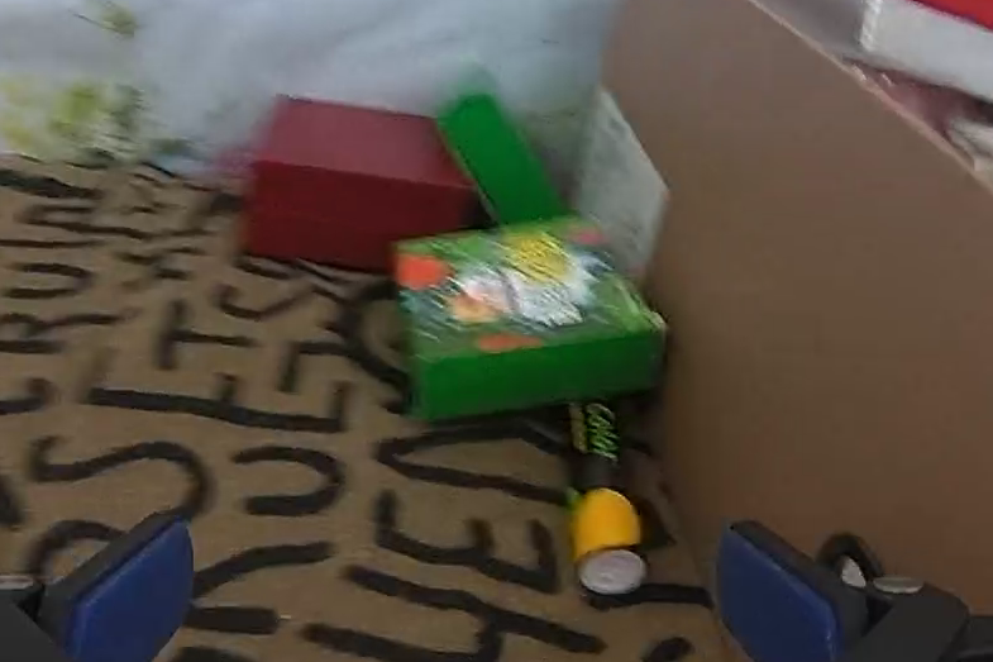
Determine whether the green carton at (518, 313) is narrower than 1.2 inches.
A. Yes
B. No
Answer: B
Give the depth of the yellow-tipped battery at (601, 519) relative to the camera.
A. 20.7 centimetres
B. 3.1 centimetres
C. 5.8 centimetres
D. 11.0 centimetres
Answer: A
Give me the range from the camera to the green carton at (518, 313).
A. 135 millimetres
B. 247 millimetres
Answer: B
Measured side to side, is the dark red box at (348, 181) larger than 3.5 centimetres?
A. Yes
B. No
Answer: A
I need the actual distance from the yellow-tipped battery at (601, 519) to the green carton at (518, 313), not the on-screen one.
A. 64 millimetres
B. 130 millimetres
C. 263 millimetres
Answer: A
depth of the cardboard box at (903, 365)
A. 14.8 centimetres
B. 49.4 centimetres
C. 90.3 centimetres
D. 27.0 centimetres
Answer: A
